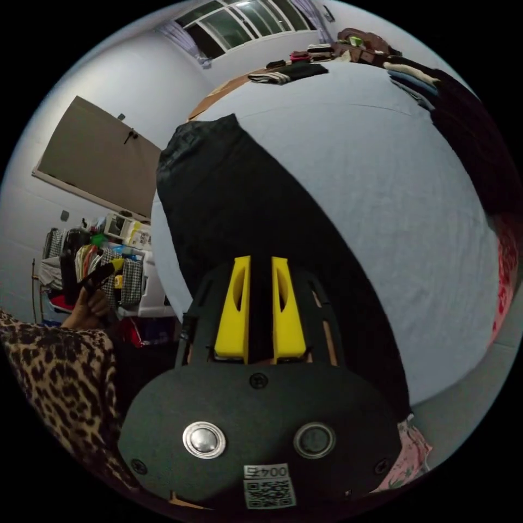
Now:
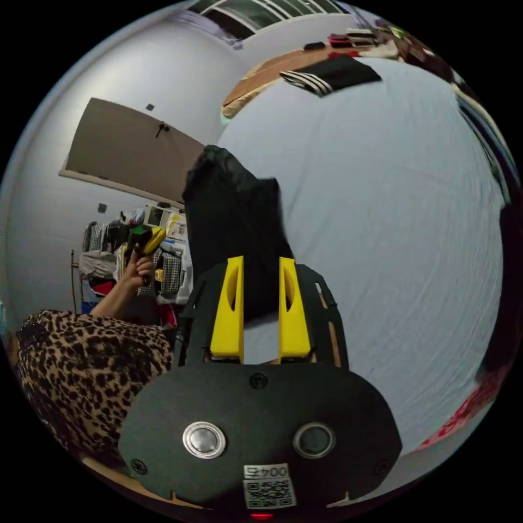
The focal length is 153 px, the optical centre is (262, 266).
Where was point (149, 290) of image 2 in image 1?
[109, 300]
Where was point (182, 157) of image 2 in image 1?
[147, 166]
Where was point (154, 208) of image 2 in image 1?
[116, 216]
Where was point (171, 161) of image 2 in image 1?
[136, 169]
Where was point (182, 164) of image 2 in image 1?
[146, 173]
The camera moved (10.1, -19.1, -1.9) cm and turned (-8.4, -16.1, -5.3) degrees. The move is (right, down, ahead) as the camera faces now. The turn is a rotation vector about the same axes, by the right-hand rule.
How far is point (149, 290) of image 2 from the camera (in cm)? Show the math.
In image 1: (109, 300)
Lens distortion: too large to triangulate
Depth by eye ≈ 118.7 cm
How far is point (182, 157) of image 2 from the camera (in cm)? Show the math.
In image 1: (147, 166)
Lens distortion: too large to triangulate
Depth by eye ≈ 150.1 cm
